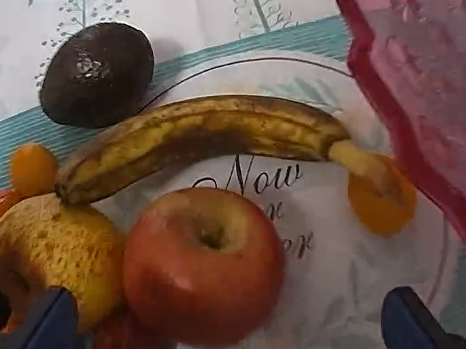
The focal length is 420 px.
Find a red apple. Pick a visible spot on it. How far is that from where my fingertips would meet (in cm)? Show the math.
Where the fingertips would meet: pixel (232, 289), depth ≈ 12.9 cm
Red apple: pixel (202, 266), depth ≈ 14.7 cm
Forward = object depth - fingertip depth = 14.7 - 12.9 = 1.8 cm
Right of the fingertips ≈ -1.1 cm
Down from the fingertips ≈ -0.3 cm
Total distance = √(forward² + right² + down²) = √(1.8² + (-1.1)² + (-0.3)²) = 2.1 cm
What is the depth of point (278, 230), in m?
0.20
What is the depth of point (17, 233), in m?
0.16
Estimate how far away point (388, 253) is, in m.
0.18
